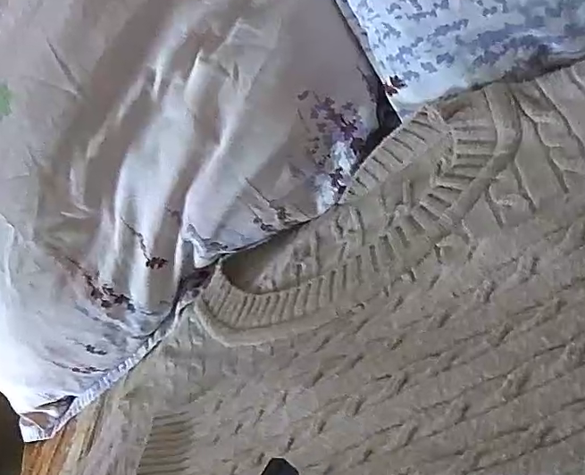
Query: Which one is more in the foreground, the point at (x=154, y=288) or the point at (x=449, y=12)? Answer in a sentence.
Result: Of the point at (x=154, y=288) and the point at (x=449, y=12), nearest the camera position is the point at (x=449, y=12).
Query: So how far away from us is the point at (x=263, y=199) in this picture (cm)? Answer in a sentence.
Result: From where the picture was taken, the point at (x=263, y=199) is about 32 centimeters away.
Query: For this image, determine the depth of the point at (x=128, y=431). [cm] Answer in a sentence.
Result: The photo places the point at (x=128, y=431) at a depth of 35 centimeters.
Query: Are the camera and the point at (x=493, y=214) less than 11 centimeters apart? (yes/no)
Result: No.
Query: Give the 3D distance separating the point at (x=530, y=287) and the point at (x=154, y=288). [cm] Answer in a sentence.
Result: The direct distance between the point at (x=530, y=287) and the point at (x=154, y=288) works out to 27 centimeters.
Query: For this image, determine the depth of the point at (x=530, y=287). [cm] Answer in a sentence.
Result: The point at (x=530, y=287) is at a depth of 17 centimeters.
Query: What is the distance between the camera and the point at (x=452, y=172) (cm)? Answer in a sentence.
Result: Relative to the camera, the point at (x=452, y=172) sits at a depth of 24 centimeters.
